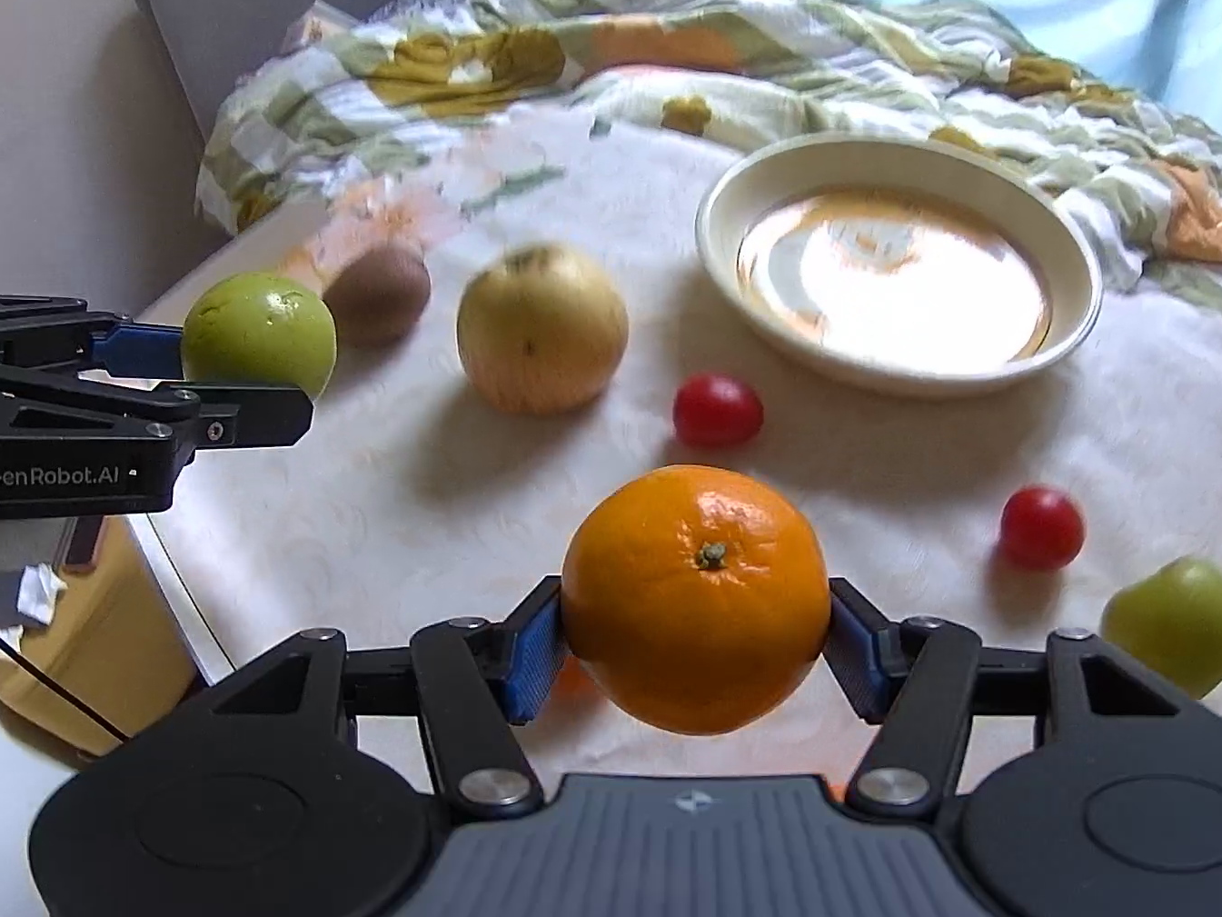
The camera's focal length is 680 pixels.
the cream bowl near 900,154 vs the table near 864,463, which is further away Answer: the cream bowl
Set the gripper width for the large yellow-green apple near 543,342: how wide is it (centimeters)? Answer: 6.9 cm
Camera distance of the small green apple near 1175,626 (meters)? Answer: 0.159 m
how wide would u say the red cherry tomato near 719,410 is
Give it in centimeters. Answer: 3.4 cm
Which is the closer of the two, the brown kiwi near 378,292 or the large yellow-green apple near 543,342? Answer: the large yellow-green apple
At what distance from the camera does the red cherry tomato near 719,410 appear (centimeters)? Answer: 24.9 cm
